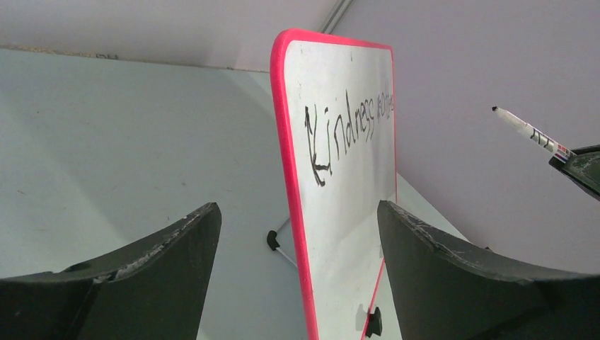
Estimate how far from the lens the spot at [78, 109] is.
14 inches
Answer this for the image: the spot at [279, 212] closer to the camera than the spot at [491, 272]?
no
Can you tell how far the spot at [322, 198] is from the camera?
8 inches
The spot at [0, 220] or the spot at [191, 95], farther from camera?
the spot at [191, 95]
